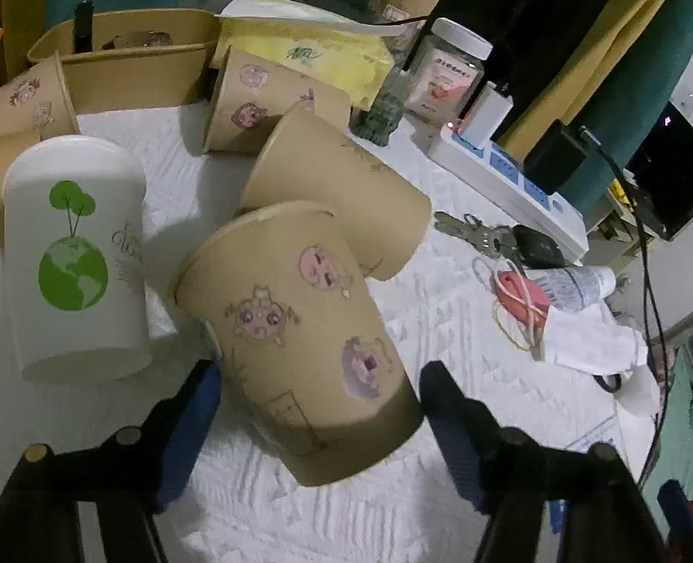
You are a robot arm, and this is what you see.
the depth at the spot at pixel x=395, y=495 in m? Tell me briefly.
Approximately 0.136 meters.

How far is the spot at pixel x=86, y=396 from the spot at pixel x=383, y=13 in m? Tell me briefly.
Close to 0.379 meters.

How far back from the lens is the brown tray in m? Answer in a sentence.
The brown tray sits about 0.167 meters away.

Locate a white tablecloth with one point.
x=322, y=538

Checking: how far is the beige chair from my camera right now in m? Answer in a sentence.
I can't find the beige chair in this picture.

Give the pixel coordinates of a brown paper cup.
x=300, y=330

